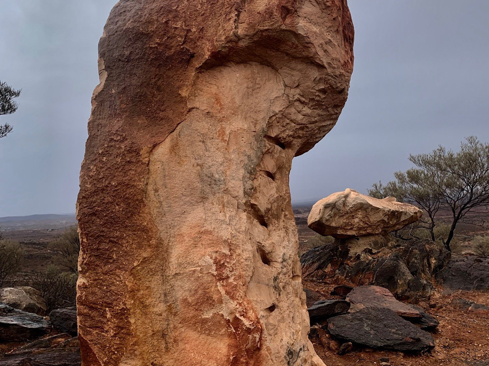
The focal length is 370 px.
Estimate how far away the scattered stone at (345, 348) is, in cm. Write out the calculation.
Edge pixels: (337, 352), (352, 345)
True size ≈ 22.5 cm
Size in pixels = sqrt((352 - 337)^2 + (352 - 345)^2) = 17 px
Distance = focal length * true size / size in pixels = 370 * 22.5 / 17 = 489.7 cm
